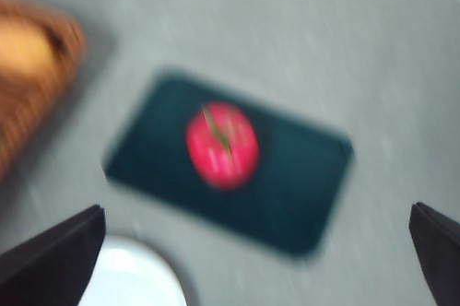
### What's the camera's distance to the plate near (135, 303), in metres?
0.431 metres, roughly.

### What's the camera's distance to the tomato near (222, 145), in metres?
0.432 metres, roughly.

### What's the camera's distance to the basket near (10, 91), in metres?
0.509 metres, roughly.

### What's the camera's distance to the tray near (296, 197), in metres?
0.481 metres, roughly.

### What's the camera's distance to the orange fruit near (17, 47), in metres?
0.461 metres, roughly.

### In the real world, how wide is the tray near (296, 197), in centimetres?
Somewhere near 15.3 centimetres.

